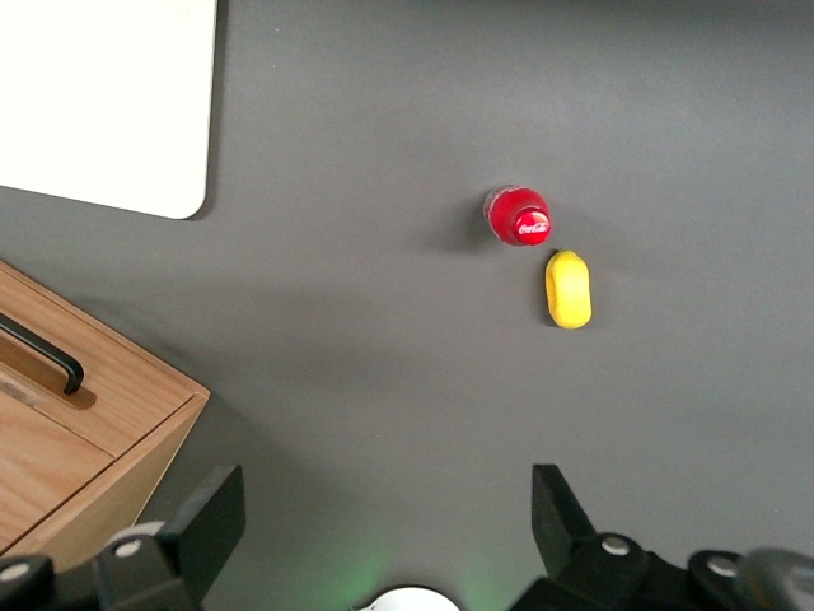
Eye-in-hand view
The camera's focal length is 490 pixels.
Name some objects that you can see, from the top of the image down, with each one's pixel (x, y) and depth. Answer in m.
- white board: [106, 102], 0.524 m
- red Coca-Cola bottle: [518, 215], 0.370 m
- yellow mango: [567, 285], 0.506 m
- wooden cabinet: [78, 469], 0.432 m

